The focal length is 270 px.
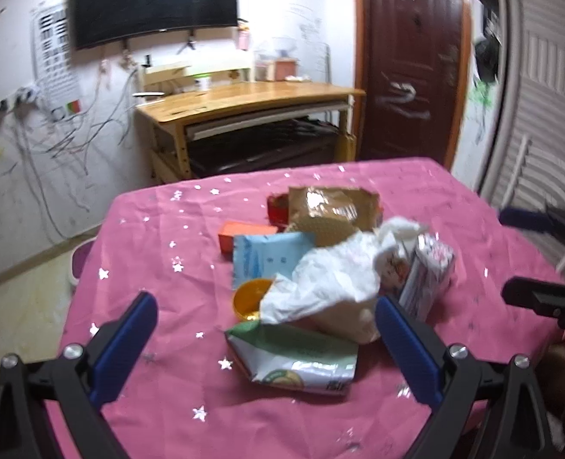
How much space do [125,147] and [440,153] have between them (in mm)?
2028

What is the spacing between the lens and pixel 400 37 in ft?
4.527

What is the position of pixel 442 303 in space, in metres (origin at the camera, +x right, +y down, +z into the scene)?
(0.148, 0.068, 0.204)

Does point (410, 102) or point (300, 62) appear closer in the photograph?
point (410, 102)

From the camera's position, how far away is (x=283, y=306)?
162 millimetres

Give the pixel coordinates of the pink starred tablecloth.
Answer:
[159,233]

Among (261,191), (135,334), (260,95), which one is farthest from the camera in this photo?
(260,95)

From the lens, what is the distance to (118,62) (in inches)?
39.50

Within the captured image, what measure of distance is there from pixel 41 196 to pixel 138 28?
1.090 m

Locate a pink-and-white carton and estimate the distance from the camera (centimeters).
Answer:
(429, 272), 17.2 centimeters

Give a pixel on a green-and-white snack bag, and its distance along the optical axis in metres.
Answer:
[296, 358], 0.154 metres

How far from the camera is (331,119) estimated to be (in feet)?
6.982

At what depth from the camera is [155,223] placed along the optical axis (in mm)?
298

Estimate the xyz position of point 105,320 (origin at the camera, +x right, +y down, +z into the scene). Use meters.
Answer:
(-0.152, 0.080, 0.183)

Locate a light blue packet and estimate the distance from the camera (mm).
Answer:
[266, 257], 226 mm

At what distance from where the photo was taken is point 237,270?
0.742 feet

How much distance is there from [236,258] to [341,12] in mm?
2239

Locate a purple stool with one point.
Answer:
(81,259)

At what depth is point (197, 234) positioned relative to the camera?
28.3 centimetres

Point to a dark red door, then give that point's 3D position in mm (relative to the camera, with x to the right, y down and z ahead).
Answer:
[412, 62], at (934, -1159, 1416)

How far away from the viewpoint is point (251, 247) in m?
0.232

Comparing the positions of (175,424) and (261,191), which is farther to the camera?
(261,191)

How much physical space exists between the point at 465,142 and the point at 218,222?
1.719 m
